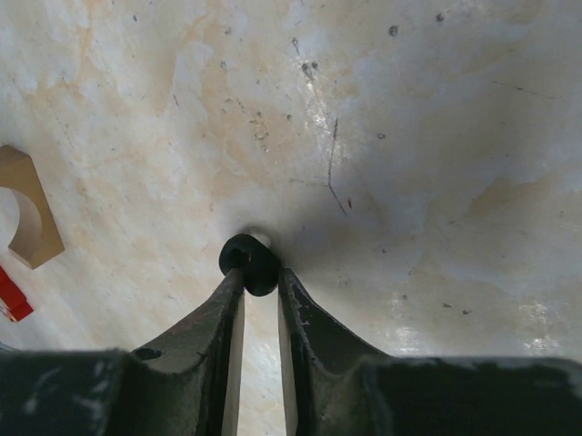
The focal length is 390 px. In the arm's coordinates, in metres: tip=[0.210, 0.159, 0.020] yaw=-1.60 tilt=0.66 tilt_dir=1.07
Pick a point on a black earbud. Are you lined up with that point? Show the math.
Black earbud: at (249, 259)
Going straight down, the gripper lands at: (262, 274)
Offset right in the image ≈ -0.005 m
Offset up in the image ≈ 0.005 m
Image right, in the arm's axes = (cos(yaw), sin(yaw)) = (cos(-1.60), sin(-1.60)) = (-0.029, -1.000)
Image up, in the arm's axes = (-sin(yaw), cos(yaw)) = (1.000, -0.029)
Move = offset right × image right + offset up × image up = -0.005 × (-0.029, -1.000) + 0.005 × (1.000, -0.029) = (0.005, 0.005) m
Goal = tip + move = (0.210, 0.159) + (0.005, 0.005) = (0.215, 0.164) m
Length of the move = √(0.005² + 0.005²) = 0.007 m
Lined up (within 0.02 m)? 0.007 < 0.02, so yes
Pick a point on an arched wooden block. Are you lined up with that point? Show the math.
Arched wooden block: at (24, 203)
Going straight down, the gripper lands at: (262, 274)
Offset right in the image ≈ -0.186 m
Offset up in the image ≈ -0.032 m, after correcting for the viewing angle (in raw pixels, the point is above the landing spot)
Image right, in the arm's axes = (cos(yaw), sin(yaw)) = (cos(-1.60), sin(-1.60)) = (-0.029, -1.000)
Image up, in the arm's axes = (-sin(yaw), cos(yaw)) = (1.000, -0.029)
Move = offset right × image right + offset up × image up = -0.186 × (-0.029, -1.000) + (-0.032) × (1.000, -0.029) = (-0.027, 0.187) m
Goal = tip + move = (0.210, 0.159) + (-0.027, 0.187) = (0.183, 0.346) m
Length of the move = √((-0.027)² + 0.187²) = 0.189 m
Lined up (within 0.02 m)? 0.189 ≥ 0.02, so no
